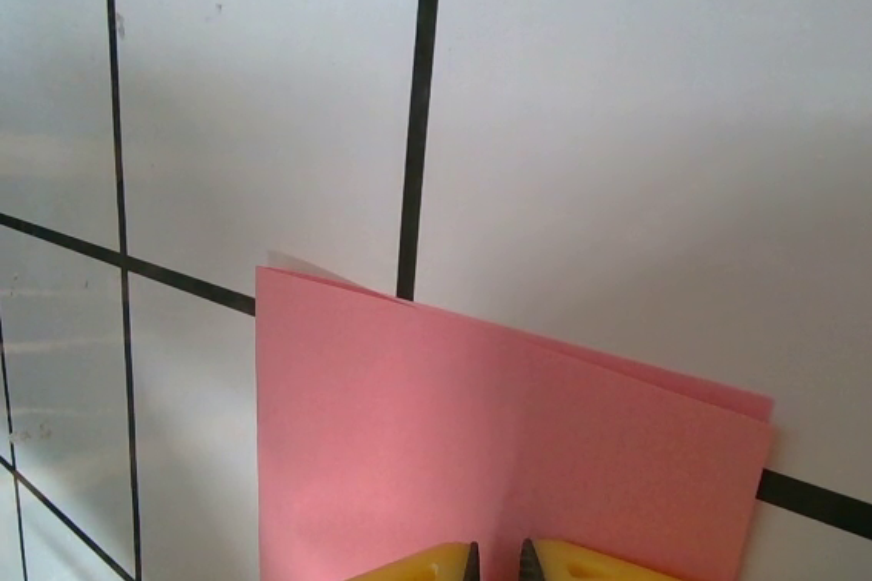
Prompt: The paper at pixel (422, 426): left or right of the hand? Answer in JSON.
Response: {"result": "left"}

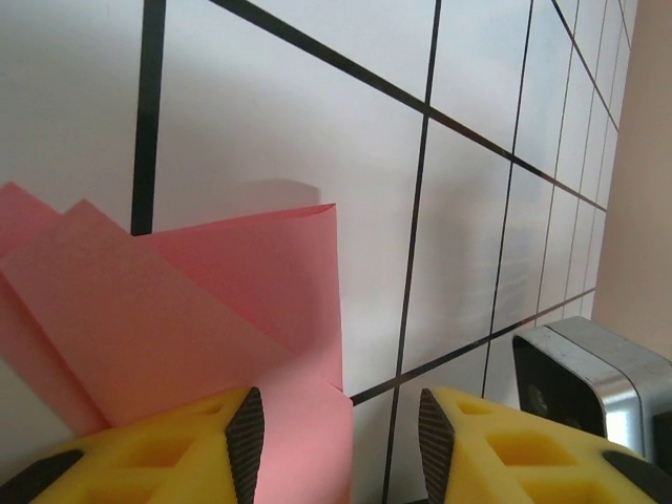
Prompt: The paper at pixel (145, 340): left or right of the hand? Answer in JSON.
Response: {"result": "left"}

